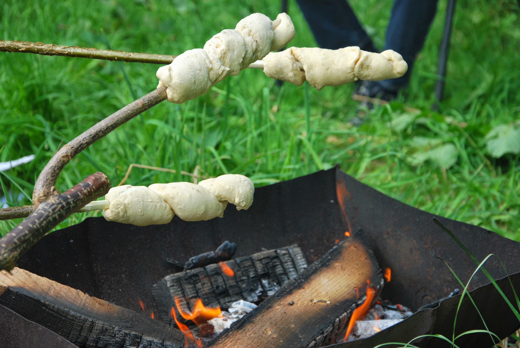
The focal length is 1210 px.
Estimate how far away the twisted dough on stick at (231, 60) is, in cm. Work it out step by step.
Endpoints: (157, 87), (286, 14)
Physical span ≈ 17.5 cm
Span in pixels = sqrt((286 - 157)^2 + (87 - 14)^2) = 148 px
Distance from the camera = focal length * physical span / span in pixels = 1210 * 17.5 / 148 = 143.1 cm
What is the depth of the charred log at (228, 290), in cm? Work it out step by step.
Endpoints: (157, 303), (306, 262)
Physical span ≈ 21.4 cm
Span in pixels = sqrt((306 - 157)^2 + (303 - 262)^2) = 155 px
Distance from the camera = focal length * physical span / span in pixels = 1210 * 21.4 / 155 = 167.1 cm
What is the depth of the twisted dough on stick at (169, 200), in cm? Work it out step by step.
Endpoints: (103, 209), (253, 193)
Physical span ≈ 17.4 cm
Span in pixels = sqrt((253 - 103)^2 + (209 - 193)^2) = 151 px
Distance from the camera = focal length * physical span / span in pixels = 1210 * 17.4 / 151 = 139.4 cm
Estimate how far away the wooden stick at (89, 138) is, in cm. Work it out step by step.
Endpoints: (32, 197), (163, 87)
Physical span ≈ 18.9 cm
Span in pixels = sqrt((163 - 32)^2 + (197 - 87)^2) = 171 px
Distance from the camera = focal length * physical span / span in pixels = 1210 * 18.9 / 171 = 133.7 cm
